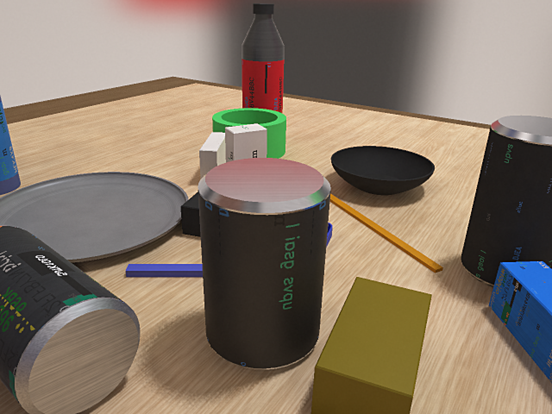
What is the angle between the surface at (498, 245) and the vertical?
0°

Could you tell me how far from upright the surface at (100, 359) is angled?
0°

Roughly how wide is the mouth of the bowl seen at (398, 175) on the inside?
11.1cm

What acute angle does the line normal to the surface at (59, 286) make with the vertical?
5°

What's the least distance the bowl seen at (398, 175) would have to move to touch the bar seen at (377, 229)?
2.2cm

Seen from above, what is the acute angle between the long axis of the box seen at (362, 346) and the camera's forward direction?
22°

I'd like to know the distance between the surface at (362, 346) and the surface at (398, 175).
34.2cm

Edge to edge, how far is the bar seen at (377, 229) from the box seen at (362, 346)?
8.3cm

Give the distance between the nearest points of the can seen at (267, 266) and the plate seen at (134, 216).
9.9cm

